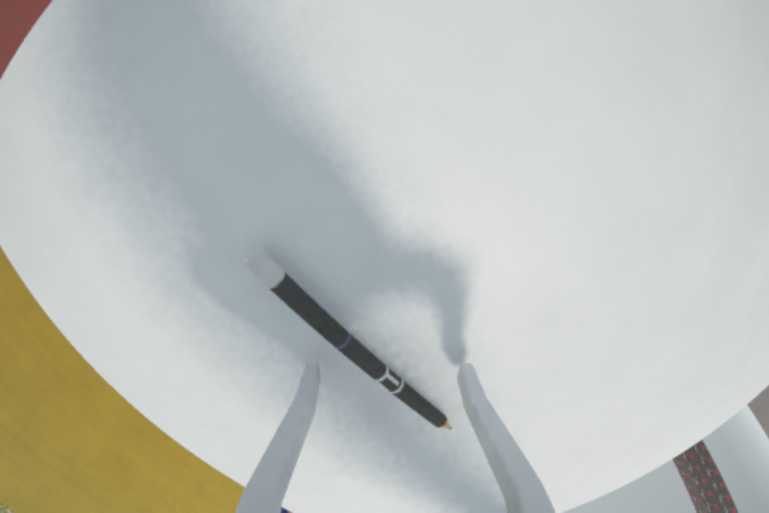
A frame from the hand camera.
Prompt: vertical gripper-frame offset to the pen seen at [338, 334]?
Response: up: 0.026 meters

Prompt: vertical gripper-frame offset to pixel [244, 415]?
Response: down: 0.051 meters

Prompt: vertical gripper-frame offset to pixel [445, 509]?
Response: down: 0.253 meters

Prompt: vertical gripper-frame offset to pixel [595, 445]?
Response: down: 0.143 meters

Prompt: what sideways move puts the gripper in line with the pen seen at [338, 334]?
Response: left: 0.021 meters

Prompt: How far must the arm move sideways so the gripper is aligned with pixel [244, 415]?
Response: left: 0.084 meters

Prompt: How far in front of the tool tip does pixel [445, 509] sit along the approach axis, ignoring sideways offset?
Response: 0.017 meters

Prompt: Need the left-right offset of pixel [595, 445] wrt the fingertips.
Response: right: 0.191 meters

